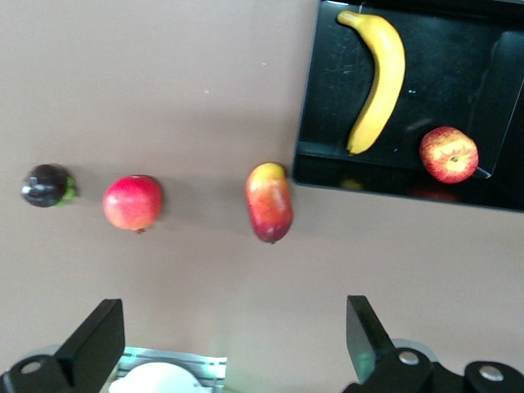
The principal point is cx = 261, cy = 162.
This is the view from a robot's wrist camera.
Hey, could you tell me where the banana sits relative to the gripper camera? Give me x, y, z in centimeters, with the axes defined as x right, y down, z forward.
15.3, -11.1, 49.9
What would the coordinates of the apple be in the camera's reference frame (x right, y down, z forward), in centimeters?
24.3, -1.0, 48.9
